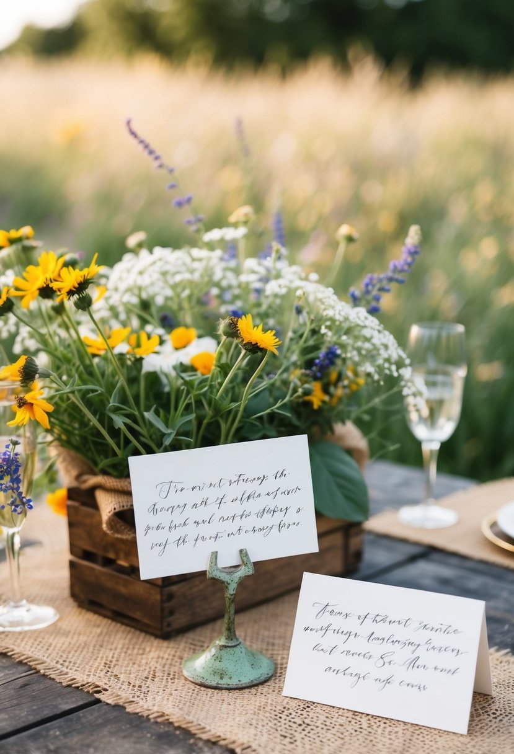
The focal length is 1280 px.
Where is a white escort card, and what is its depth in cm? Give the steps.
Pixel: (389, 651)
Endpoints: (294, 632), (490, 673)
Span in pixels = sqrt((490 - 294)^2 + (673 - 632)^2) = 200 px
Real span: about 13.7 cm
Distance from the camera = focal length * real span / span in pixels = 1280 * 13.7 / 200 = 87.7 cm
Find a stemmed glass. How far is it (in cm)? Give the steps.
Pixel: (433, 408)
Endpoints: (427, 527), (439, 322)
Span in pixels = sqrt((439 - 427)^2 + (527 - 322)^2) = 205 px
Real span: about 18.8 cm
Distance from the camera = focal length * real span / span in pixels = 1280 * 18.8 / 205 = 117.4 cm
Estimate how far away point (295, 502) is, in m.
0.898
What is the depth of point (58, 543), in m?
1.181
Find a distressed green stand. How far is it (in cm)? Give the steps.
Pixel: (227, 646)
Endpoints: (227, 687), (240, 550)
Span in pixels = sqrt((240 - 227)^2 + (687 - 550)^2) = 138 px
Real span: about 9.7 cm
Distance from the camera = focal length * real span / span in pixels = 1280 * 9.7 / 138 = 90.0 cm
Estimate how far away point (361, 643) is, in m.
0.883
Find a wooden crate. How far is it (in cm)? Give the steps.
Pixel: (183, 593)
Endpoints: (70, 576), (357, 563)
Span in pixels = sqrt((357 - 70)^2 + (576 - 563)^2) = 287 px
Real span: about 22.6 cm
Distance from the camera = focal length * real span / span in pixels = 1280 * 22.6 / 287 = 100.8 cm
